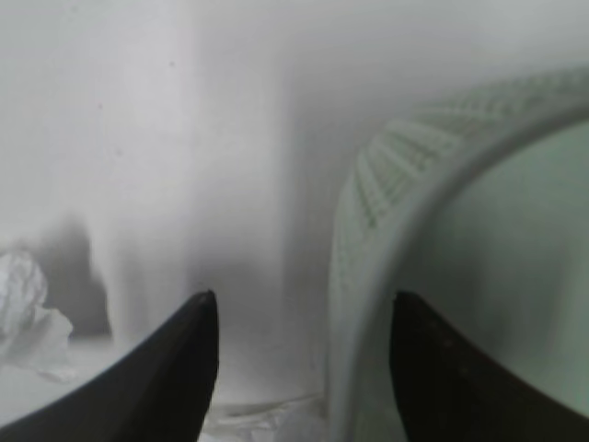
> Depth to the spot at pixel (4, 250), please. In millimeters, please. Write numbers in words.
One hundred forty-three millimetres
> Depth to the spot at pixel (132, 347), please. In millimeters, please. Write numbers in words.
One hundred forty-nine millimetres
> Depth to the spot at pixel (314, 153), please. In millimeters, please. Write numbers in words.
One hundred thirty-four millimetres
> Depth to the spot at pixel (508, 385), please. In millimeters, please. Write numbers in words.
Seventy-seven millimetres
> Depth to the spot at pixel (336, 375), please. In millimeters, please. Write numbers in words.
One hundred fifty-three millimetres
